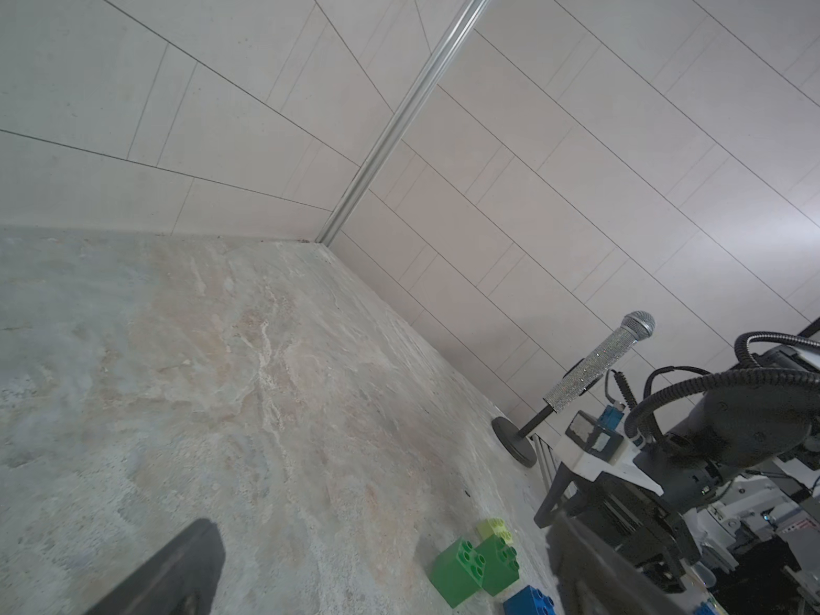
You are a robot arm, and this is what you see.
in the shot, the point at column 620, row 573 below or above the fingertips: below
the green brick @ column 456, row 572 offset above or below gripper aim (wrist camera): 244 millimetres down
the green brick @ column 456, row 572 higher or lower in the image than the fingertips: lower
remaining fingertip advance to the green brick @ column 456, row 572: 125 millimetres
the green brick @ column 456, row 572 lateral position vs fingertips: 58 millimetres right
